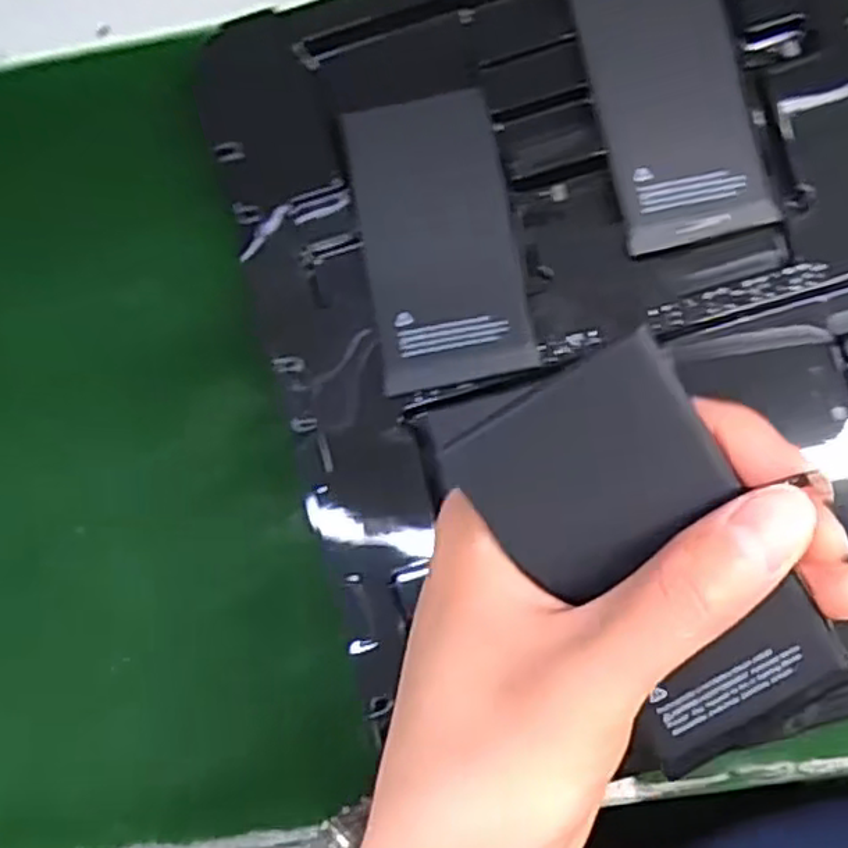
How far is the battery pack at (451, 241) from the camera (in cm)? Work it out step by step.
Endpoints: (413, 100), (465, 382)
Physical size ≈ 9.4 cm
Size in pixels = sqrt((465 - 413)^2 + (382 - 100)^2) = 287 px
Focal length ≈ 850 px
Distance = focal length * physical size / size in pixels = 850 * 9.4 / 287 = 27.8 cm
